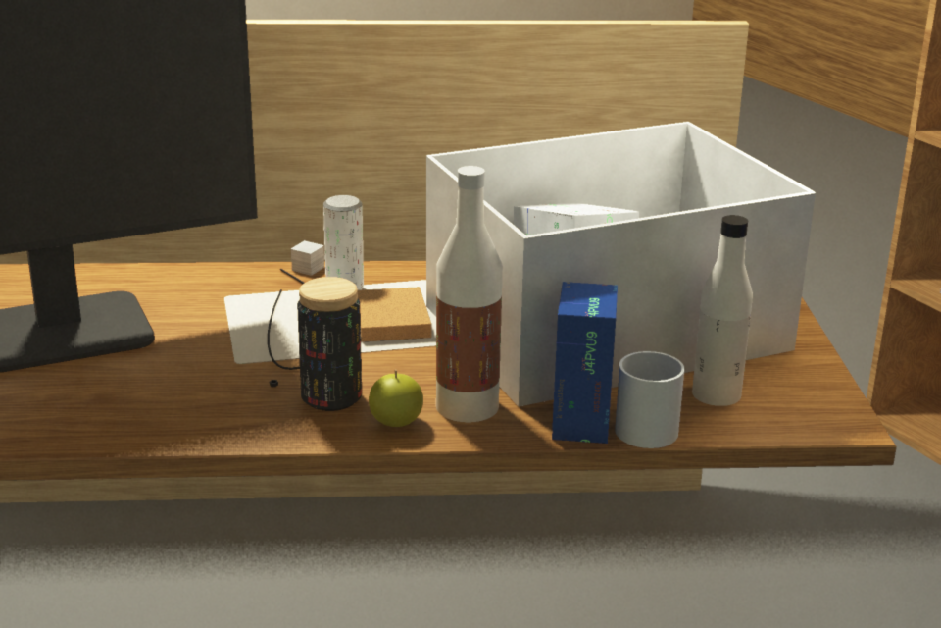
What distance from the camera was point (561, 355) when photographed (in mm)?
1558

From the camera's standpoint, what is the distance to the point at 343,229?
1.90 m

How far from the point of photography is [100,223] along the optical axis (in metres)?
1.79

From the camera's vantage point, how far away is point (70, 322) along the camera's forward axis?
1.84 meters

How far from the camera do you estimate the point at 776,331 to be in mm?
1791

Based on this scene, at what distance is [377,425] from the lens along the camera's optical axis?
5.351 ft

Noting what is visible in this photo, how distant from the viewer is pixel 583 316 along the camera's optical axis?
1534 millimetres

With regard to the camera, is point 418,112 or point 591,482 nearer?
point 418,112

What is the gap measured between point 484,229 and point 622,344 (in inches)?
9.97

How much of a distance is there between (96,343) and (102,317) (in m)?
0.08

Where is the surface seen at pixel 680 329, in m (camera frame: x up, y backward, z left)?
(-0.019, -1.725, -0.261)

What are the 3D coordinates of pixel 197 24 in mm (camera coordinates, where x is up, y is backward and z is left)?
(362, -1733, 341)

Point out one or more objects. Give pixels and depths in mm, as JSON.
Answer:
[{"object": "mug", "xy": [649, 400], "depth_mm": 1567}, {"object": "bottle", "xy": [724, 320], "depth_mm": 1635}]

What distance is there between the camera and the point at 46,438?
5.229 ft

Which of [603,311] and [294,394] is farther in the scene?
[294,394]

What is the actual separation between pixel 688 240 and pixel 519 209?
275mm

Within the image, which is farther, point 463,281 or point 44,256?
point 44,256

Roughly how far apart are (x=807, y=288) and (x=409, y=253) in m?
1.46
